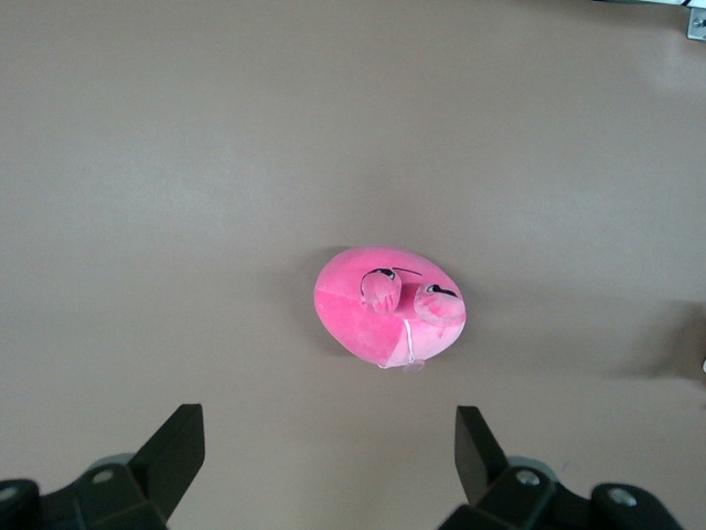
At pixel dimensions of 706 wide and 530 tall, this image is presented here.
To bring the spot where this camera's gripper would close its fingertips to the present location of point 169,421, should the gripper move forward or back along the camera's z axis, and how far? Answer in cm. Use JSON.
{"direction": "back", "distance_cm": 2.2}

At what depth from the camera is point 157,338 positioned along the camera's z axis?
0.610 m

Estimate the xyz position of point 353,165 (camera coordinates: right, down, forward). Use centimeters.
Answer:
(-0.4, -14.7, 60.2)

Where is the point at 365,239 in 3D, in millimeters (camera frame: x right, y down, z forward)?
(13, -44, 612)

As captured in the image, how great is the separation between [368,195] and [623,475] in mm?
589

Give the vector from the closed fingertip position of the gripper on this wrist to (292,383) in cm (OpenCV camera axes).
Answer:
(-8.3, 10.4, 46.2)

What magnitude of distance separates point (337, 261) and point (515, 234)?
0.272 m

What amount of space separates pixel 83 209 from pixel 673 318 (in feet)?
2.881

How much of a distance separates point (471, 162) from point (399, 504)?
522mm

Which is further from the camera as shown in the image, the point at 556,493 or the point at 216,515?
the point at 216,515

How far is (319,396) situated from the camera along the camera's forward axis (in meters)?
0.630

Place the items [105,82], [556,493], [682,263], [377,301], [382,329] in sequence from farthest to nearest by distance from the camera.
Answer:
[682,263]
[105,82]
[382,329]
[377,301]
[556,493]

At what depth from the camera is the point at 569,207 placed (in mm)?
622

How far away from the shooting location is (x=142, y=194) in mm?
591

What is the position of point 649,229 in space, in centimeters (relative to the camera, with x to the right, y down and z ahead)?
(43.6, -6.1, 63.1)

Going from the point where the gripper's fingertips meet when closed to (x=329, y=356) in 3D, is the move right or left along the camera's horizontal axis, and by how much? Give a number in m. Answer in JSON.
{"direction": "left", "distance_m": 0.029}

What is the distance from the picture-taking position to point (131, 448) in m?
0.623

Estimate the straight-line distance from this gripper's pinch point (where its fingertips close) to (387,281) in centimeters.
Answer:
28.5

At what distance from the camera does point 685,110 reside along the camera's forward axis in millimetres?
618

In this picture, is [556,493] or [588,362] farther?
[588,362]

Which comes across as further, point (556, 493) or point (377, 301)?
point (377, 301)

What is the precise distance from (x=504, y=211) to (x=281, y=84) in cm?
36.2

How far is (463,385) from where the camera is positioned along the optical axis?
639 mm

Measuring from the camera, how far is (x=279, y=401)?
0.627 meters

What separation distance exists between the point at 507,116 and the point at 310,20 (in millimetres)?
306

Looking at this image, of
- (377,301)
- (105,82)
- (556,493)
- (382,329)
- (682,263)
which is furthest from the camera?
(682,263)

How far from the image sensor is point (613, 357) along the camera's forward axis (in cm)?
64.6
